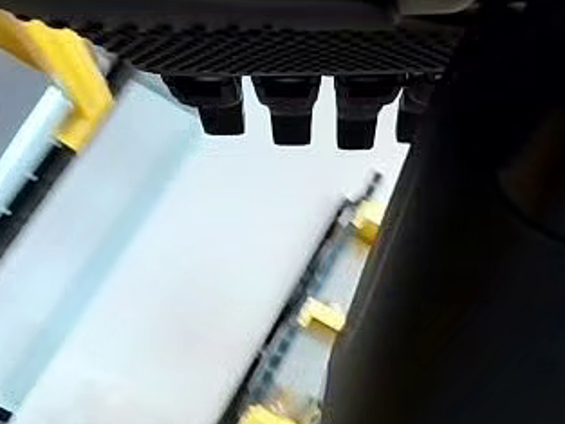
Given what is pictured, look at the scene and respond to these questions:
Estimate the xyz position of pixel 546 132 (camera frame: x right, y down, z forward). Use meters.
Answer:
(0.033, -0.010, 0.065)

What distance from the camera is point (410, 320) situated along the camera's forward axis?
0.279 feet

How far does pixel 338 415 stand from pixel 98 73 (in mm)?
745

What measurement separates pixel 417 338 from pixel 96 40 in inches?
2.59

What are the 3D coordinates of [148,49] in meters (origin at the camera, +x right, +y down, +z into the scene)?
(-0.021, -0.026, 0.086)

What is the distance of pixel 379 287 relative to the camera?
93mm

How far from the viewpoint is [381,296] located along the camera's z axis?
9.2 centimetres

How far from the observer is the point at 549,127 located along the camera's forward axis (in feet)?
0.21

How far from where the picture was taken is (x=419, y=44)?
0.261 ft

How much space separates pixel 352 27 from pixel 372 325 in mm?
50

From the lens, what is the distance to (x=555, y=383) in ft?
0.25

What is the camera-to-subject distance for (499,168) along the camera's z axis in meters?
0.07

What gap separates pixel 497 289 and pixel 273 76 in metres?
0.05

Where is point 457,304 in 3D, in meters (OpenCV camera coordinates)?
(0.025, 0.013, 0.078)

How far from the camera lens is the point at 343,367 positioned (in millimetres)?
103

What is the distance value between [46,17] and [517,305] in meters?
0.08

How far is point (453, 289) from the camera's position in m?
0.08
